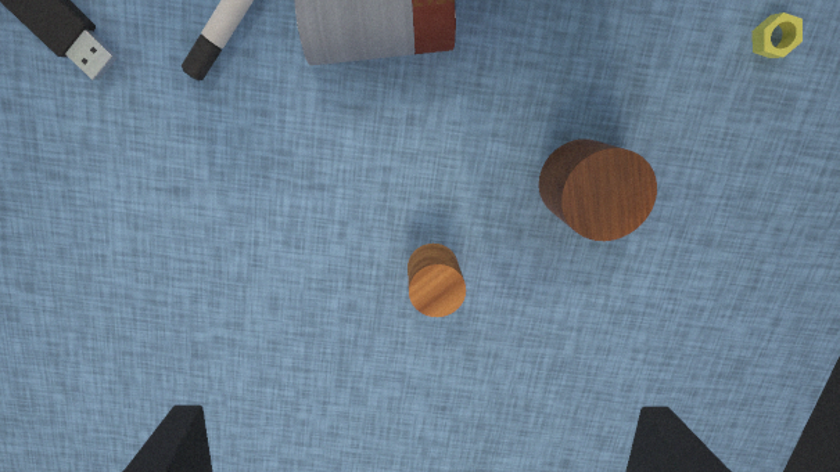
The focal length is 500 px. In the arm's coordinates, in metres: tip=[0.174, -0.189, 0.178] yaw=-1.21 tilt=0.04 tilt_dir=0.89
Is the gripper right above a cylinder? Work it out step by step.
Cylinder: pixel (435, 280)
Spot straight below the gripper: (412, 294)
Offset right in the picture ≈ 0.008 m
Offset up in the picture ≈ 0.017 m
Picture right, in the arm's axes = (cos(yaw), sin(yaw)) = (cos(-1.21), sin(-1.21)) = (0.353, -0.936)
Picture up, in the arm's axes = (-sin(yaw), cos(yaw)) = (0.936, 0.353)
Move = offset right × picture right + offset up × picture up = 0.008 × (0.353, -0.936) + 0.017 × (0.936, 0.353) = (0.019, -0.001) m
Target = tip + move = (0.174, -0.189) + (0.019, -0.001) = (0.193, -0.190) m
Length of the move = √(0.019² + (-0.001)²) = 0.019 m
Lined up (within 0.02 m)? 0.019 < 0.02, so yes
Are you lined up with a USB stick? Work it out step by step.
USB stick: pixel (38, 3)
Spot straight below the gripper: (412, 294)
Offset right in the picture ≈ -0.131 m
Offset up in the picture ≈ 0.110 m
Picture right, in the arm's axes = (cos(yaw), sin(yaw)) = (cos(-1.21), sin(-1.21)) = (0.353, -0.936)
Picture up, in the arm's axes = (-sin(yaw), cos(yaw)) = (0.936, 0.353)
Move = offset right × picture right + offset up × picture up = -0.131 × (0.353, -0.936) + 0.110 × (0.936, 0.353) = (0.057, 0.161) m
Target = tip + move = (0.174, -0.189) + (0.057, 0.161) = (0.231, -0.028) m
Length of the move = √(0.057² + 0.161²) = 0.171 m
Lined up (within 0.02 m)? 0.171 ≥ 0.02, so no
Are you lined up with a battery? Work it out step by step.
Battery: pixel (376, 14)
Spot straight below the gripper: (412, 294)
Offset right in the picture ≈ -0.015 m
Offset up in the picture ≈ 0.106 m
Picture right, in the arm's axes = (cos(yaw), sin(yaw)) = (cos(-1.21), sin(-1.21)) = (0.353, -0.936)
Picture up, in the arm's axes = (-sin(yaw), cos(yaw)) = (0.936, 0.353)
Move = offset right × picture right + offset up × picture up = -0.015 × (0.353, -0.936) + 0.106 × (0.936, 0.353) = (0.094, 0.051) m
Target = tip + move = (0.174, -0.189) + (0.094, 0.051) = (0.268, -0.138) m
Length of the move = √(0.094² + 0.051²) = 0.107 m
Lined up (within 0.02 m)? 0.107 ≥ 0.02, so no
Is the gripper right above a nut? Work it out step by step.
Nut: pixel (788, 36)
Spot straight below the gripper: (412, 294)
Offset right in the picture ≈ 0.131 m
Offset up in the picture ≈ 0.103 m
Picture right, in the arm's axes = (cos(yaw), sin(yaw)) = (cos(-1.21), sin(-1.21)) = (0.353, -0.936)
Picture up, in the arm's axes = (-sin(yaw), cos(yaw)) = (0.936, 0.353)
Move = offset right × picture right + offset up × picture up = 0.131 × (0.353, -0.936) + 0.103 × (0.936, 0.353) = (0.143, -0.086) m
Target = tip + move = (0.174, -0.189) + (0.143, -0.086) = (0.317, -0.275) m
Length of the move = √(0.143² + (-0.086)²) = 0.167 m
Lined up (within 0.02 m)? 0.167 ≥ 0.02, so no
